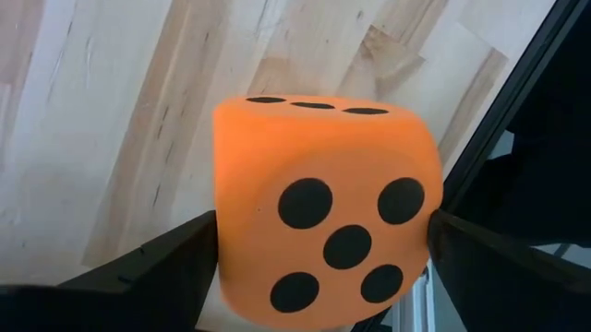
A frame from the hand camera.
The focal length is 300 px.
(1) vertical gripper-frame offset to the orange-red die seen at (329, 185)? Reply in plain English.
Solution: Go 2.0cm up.
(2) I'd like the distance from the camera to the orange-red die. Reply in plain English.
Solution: 8.9cm or so.
